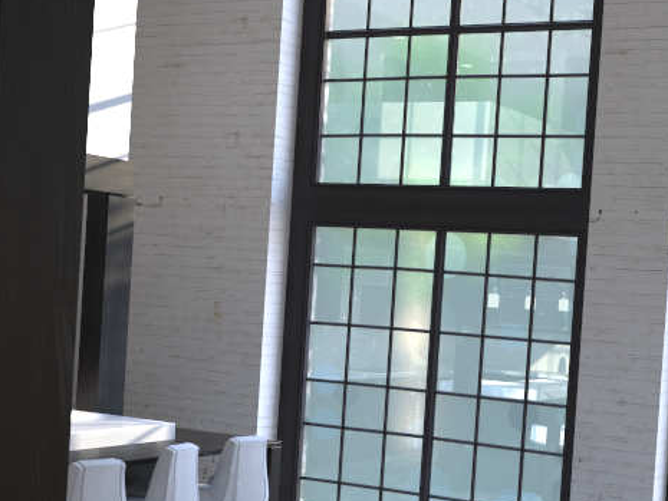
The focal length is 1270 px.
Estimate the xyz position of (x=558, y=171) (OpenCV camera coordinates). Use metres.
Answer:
(1.50, -0.53, 8.50)

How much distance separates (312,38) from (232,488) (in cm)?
410

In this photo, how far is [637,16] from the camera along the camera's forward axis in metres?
7.93

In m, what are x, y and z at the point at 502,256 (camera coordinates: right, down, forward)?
(1.15, 0.04, 8.69)

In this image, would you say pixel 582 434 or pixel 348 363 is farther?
pixel 348 363

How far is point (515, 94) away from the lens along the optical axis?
8.71 metres

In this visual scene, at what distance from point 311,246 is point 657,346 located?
113 inches

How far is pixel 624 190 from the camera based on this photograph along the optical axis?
790cm

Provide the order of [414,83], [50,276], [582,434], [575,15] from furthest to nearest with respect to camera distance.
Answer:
[414,83] → [575,15] → [582,434] → [50,276]

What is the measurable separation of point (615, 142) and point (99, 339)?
3.36 meters

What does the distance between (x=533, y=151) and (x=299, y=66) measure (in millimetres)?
2005

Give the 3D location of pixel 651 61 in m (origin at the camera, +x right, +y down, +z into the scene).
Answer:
(1.97, -1.18, 7.86)

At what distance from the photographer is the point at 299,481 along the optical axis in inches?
372

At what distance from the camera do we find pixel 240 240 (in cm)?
949

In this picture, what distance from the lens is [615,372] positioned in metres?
7.85

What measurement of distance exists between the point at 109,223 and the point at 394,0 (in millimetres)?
3033

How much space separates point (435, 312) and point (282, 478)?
5.83ft

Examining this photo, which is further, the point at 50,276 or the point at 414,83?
the point at 414,83

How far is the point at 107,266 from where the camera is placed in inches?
289

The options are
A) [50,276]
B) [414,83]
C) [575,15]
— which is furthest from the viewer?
[414,83]

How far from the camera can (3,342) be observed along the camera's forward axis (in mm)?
1626

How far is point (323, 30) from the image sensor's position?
9529 mm

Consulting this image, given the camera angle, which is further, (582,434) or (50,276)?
(582,434)
